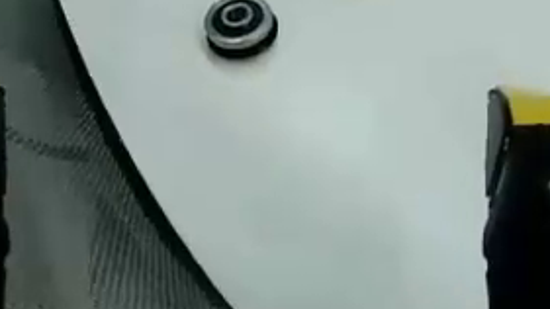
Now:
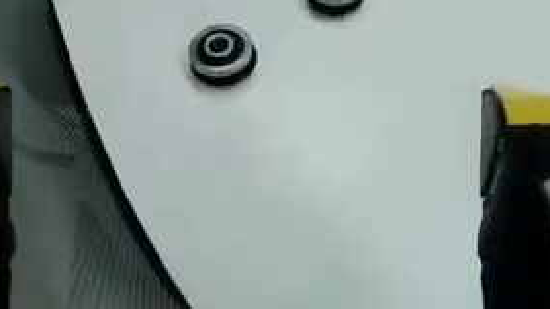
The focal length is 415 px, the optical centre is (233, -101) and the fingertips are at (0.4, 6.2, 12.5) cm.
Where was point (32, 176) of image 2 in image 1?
[37, 171]
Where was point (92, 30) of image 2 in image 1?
[100, 19]
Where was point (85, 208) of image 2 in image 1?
[100, 202]
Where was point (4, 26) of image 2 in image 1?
[4, 14]
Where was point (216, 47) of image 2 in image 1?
[233, 17]
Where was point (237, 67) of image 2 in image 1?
[257, 38]
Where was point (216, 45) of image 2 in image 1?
[233, 15]
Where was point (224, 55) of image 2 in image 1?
[242, 25]
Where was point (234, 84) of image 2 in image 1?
[253, 56]
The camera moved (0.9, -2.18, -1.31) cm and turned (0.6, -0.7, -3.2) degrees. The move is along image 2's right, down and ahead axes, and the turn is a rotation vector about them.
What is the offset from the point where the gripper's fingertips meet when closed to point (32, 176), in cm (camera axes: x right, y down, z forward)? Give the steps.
Same point in image 1: (37, 171)
Lens distortion: too large to triangulate
Estimated depth ≈ 18.5 cm
Right of the camera ≈ -12.0 cm
Down from the camera ≈ 16.6 cm
Offset = (right, down, depth) - fingertips = (-12.0, 16.6, 18.5) - (0.4, 6.2, 12.5) = (-12.4, 10.4, 6.0) cm
If I closed now, would that point be between the fingertips? no
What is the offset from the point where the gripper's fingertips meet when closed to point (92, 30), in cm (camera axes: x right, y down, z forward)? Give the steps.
Same point in image 1: (100, 19)
Lens distortion: too large to triangulate
Estimated depth ≈ 30.3 cm
Right of the camera ≈ -11.1 cm
Down from the camera ≈ 10.3 cm
Offset = (right, down, depth) - fingertips = (-11.1, 10.3, 30.3) - (0.4, 6.2, 12.5) = (-11.5, 4.1, 17.8) cm
If I closed now, would that point be between the fingertips? no
